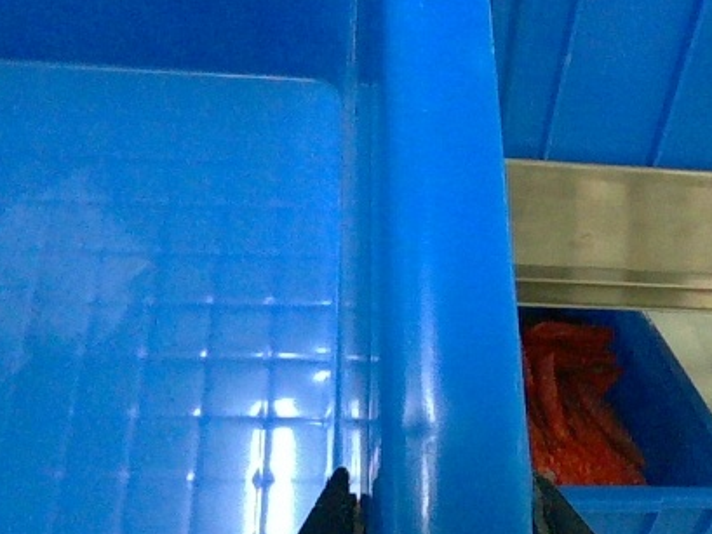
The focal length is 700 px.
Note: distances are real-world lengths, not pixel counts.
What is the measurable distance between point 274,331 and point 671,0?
277 millimetres

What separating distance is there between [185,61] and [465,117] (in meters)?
0.223

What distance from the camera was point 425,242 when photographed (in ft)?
0.283

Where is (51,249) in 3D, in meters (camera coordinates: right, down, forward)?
(-0.112, -0.006, 0.262)

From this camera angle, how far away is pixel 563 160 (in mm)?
421

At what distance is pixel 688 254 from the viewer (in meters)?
0.443

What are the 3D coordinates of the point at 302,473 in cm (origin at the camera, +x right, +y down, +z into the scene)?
(-1.8, 6.9, 22.5)

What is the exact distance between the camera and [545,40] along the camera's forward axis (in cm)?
38.0

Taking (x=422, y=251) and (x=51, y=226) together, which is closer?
(x=422, y=251)

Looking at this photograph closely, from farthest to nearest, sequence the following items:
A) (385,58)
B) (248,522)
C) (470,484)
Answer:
(248,522) > (385,58) > (470,484)

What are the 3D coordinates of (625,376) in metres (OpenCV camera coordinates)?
(0.376, 0.153, 0.945)

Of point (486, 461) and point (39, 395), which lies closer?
point (486, 461)

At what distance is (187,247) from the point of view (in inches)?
10.44

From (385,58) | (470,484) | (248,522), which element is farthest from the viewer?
(248,522)

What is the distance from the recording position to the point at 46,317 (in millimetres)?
250

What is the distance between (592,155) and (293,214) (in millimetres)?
226

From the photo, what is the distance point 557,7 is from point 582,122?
6.7cm

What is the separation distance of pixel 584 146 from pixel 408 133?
1.146 feet

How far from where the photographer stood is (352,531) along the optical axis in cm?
7.8

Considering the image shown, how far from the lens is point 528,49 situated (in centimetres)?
38.2

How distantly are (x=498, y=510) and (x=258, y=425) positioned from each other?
17.3 cm

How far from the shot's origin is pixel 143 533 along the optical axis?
0.714 feet
